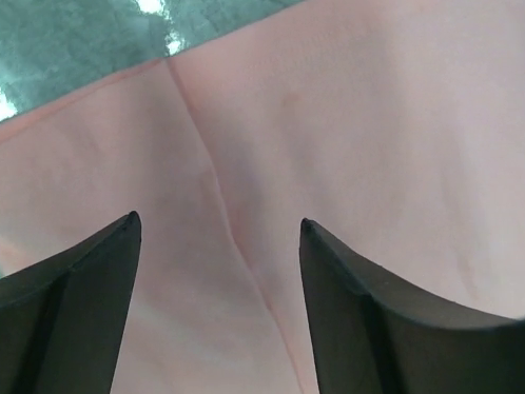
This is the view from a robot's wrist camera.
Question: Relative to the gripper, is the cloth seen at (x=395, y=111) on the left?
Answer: No

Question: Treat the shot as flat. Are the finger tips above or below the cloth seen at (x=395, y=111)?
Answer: Below.

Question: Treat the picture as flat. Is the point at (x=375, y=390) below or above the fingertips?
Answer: Below.

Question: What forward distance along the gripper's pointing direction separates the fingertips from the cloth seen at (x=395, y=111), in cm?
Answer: Roughly 8 cm.

